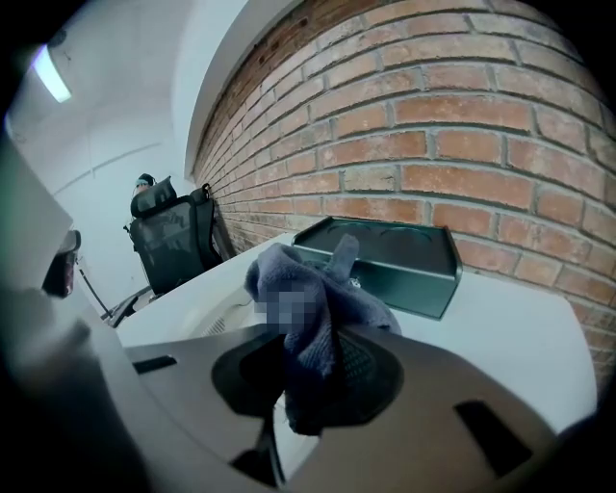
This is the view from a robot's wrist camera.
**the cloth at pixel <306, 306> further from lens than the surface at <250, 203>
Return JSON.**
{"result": false}

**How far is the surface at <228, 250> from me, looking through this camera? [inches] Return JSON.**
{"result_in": 63.4}

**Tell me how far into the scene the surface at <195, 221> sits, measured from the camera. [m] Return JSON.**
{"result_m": 0.680}

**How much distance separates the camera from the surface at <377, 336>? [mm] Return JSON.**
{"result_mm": 71}

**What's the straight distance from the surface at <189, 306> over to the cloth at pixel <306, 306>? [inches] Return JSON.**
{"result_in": 12.2}

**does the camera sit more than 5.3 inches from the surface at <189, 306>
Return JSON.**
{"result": true}

